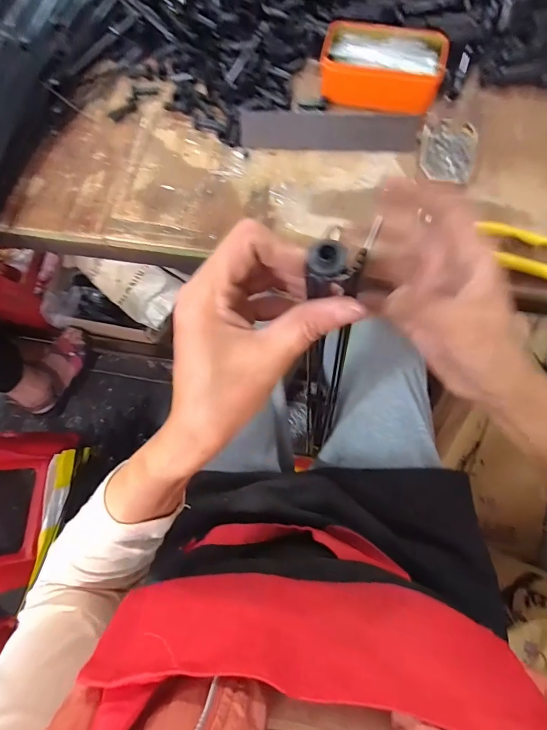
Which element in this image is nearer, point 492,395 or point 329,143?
point 492,395

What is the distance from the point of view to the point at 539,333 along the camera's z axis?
2.974 ft

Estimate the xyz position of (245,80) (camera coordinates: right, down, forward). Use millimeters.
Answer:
(-35, -360, 476)

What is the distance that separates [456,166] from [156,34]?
1.462 feet

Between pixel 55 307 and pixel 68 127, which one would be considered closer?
pixel 68 127

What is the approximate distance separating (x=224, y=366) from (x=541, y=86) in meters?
0.575

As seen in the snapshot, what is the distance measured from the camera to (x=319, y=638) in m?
0.217

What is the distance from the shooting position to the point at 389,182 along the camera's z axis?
0.437m

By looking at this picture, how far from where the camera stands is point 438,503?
0.440 metres

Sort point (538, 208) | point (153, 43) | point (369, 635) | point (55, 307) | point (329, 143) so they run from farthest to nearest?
point (55, 307) → point (153, 43) → point (329, 143) → point (538, 208) → point (369, 635)

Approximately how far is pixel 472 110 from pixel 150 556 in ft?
2.057

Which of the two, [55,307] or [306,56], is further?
[55,307]

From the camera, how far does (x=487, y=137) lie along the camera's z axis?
46.2cm

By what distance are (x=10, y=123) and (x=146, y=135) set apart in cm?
15.9

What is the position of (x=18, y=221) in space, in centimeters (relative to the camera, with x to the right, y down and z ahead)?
(-31.3, -17.7, 46.3)

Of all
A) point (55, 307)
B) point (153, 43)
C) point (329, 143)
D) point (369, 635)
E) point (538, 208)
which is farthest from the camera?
point (55, 307)

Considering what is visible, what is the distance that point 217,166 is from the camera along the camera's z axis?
0.476 m

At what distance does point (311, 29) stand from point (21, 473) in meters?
1.325

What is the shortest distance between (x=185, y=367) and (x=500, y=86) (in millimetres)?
571

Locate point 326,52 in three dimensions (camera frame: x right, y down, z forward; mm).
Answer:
(67, -389, 469)

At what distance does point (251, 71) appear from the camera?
484 mm

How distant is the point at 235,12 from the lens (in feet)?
1.604

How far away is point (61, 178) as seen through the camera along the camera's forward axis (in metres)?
0.480
